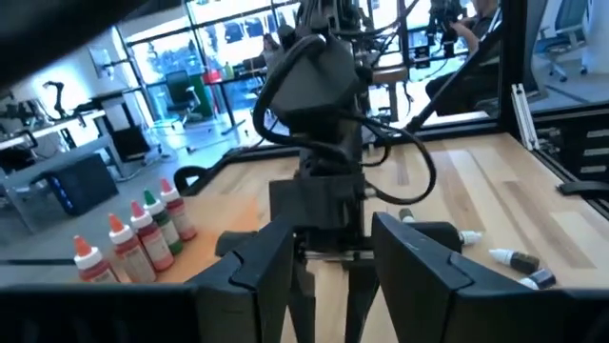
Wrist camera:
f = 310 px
If we only count the gripper's forward direction, how far is the red-labelled vial at pixel [96, 272] from the fingertips, in cm?
=> 22.5 cm
Is the fingertip distance to the small vial at pixel [523, 262] shorter than 20 cm? Answer yes or no.
=> No
camera view, up or down, to get the fingers pointed at the red-labelled vial at pixel [96, 272]
=> Down
Is the red-labelled vial at pixel [96, 272] left or right of the robot hand?
=> Left
